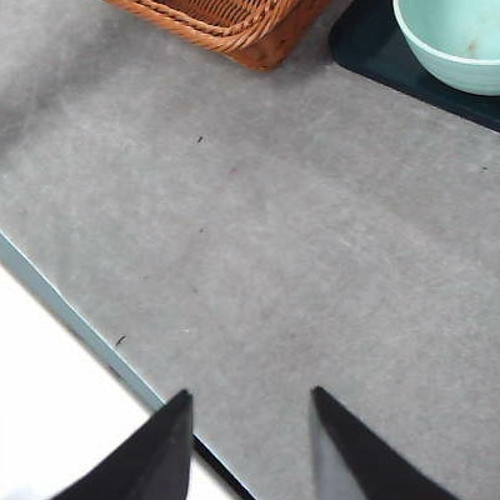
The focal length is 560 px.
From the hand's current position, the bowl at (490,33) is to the right.
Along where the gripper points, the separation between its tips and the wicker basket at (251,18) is 28 cm.
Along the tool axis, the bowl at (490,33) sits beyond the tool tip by 28 cm.
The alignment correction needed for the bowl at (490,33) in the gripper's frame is 15 cm right and 8 cm up.
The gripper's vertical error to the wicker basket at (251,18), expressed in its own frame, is 9 cm up.
